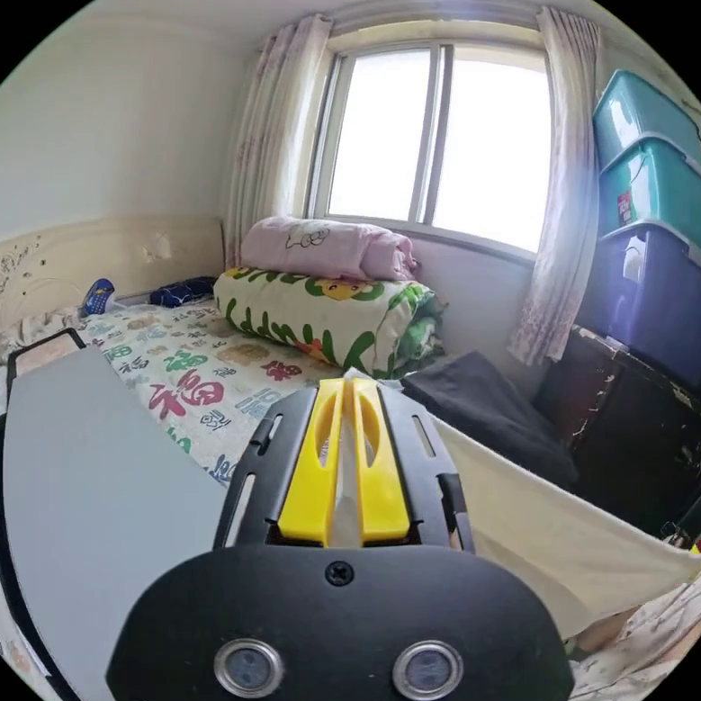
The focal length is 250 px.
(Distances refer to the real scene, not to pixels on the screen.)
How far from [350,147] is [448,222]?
3.409ft

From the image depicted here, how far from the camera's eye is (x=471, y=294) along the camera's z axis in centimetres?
125.6

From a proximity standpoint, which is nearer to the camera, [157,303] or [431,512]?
[431,512]

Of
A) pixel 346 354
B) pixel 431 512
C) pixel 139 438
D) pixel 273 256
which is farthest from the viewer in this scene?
pixel 273 256

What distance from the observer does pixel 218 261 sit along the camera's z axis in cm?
227.5

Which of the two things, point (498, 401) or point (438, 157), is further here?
point (438, 157)

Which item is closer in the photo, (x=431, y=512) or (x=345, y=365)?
(x=431, y=512)

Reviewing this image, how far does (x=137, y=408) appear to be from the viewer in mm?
569

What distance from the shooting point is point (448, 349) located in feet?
4.581

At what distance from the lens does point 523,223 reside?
1.220 meters

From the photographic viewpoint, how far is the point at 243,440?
1.845ft

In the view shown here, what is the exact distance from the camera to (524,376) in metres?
1.160

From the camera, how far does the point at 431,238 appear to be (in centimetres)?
135.6

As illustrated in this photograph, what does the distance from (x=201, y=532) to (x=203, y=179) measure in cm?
283.0

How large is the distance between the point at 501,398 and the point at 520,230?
50.52 inches

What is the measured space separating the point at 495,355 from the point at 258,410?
119.8 centimetres

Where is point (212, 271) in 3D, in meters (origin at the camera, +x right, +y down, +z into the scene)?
(-1.360, -0.813, 2.244)

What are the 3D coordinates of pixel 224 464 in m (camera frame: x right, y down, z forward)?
(-0.281, 0.248, 0.480)

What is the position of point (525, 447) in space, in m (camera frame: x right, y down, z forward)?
(0.352, 0.186, 0.410)

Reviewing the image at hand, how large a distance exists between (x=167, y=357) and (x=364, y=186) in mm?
1752

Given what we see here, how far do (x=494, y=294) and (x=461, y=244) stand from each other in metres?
0.330

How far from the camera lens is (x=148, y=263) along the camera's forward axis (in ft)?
5.522

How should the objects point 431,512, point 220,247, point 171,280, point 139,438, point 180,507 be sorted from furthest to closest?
1. point 220,247
2. point 171,280
3. point 139,438
4. point 180,507
5. point 431,512
